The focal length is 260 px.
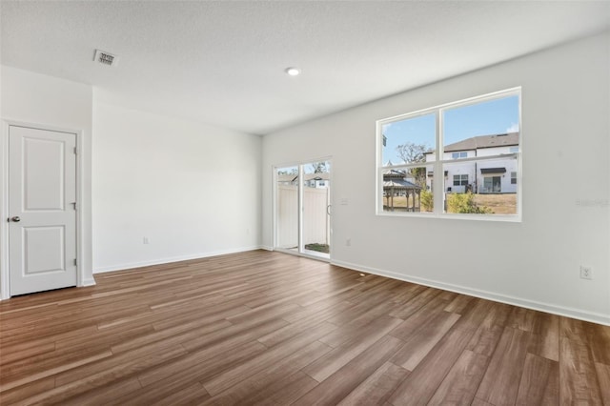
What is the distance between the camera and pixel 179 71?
10.6 feet

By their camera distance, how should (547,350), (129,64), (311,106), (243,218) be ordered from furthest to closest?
(243,218), (311,106), (129,64), (547,350)

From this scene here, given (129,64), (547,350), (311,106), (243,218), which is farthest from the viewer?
(243,218)

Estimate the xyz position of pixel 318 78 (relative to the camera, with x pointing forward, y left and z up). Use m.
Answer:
(3.45, -0.18, 1.66)

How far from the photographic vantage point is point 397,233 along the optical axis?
3.99 meters

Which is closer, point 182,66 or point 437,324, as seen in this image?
point 437,324

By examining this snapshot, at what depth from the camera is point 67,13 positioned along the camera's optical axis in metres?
2.27

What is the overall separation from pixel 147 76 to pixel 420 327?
4.37 meters

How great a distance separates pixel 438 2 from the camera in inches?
83.8

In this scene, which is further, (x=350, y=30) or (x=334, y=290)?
(x=334, y=290)

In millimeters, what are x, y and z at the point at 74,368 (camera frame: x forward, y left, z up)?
(1850, 1646, -1183)

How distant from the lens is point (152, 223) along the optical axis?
4844mm

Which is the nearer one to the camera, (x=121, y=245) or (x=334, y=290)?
(x=334, y=290)

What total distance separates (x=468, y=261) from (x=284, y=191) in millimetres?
4016

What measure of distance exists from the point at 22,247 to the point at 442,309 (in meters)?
5.15

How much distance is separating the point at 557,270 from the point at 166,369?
379 cm

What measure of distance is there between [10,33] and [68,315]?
2.87 meters

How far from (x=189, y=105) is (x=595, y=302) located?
580cm

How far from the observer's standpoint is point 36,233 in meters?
3.35

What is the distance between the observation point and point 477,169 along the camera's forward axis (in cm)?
333

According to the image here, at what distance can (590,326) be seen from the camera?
246 centimetres

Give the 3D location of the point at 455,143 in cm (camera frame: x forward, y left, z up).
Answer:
(354, -205, 82)

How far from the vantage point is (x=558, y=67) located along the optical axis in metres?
2.74
